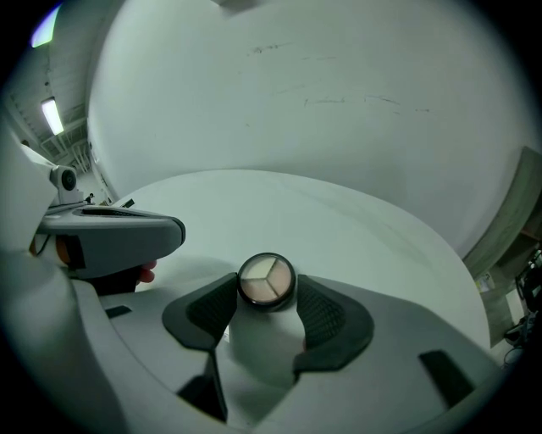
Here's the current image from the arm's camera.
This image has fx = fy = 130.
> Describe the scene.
A gripper with dark, textured fingertips holds a small round object over a white, rounded table. The object has a dark rim and a face split into three pale sections. A white wall with a few dark scuffs stands behind, and a grey device is at the left.
> The point at x=332, y=214 is how far from the round compact at pixel x=265, y=280? [centimeters] Return JSON.
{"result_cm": 14.0}
> What is the depth value of the point at x=345, y=117? [centimeters] Return JSON.
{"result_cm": 22.3}
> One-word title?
Grasp
> Tell me: the round compact at pixel x=265, y=280 or the point at x=367, y=160, which is nearer the camera? Return JSON.
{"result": "round compact at pixel x=265, y=280"}
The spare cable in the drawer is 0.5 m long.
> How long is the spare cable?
0.5 m
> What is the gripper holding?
It is holding a small round object with a dark rim and three pale sections.
> When you look at this picture and think about how far things are from the camera, which would you say is nearer, the point at x=332, y=214 or the point at x=163, y=128? Return JSON.
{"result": "point at x=332, y=214"}
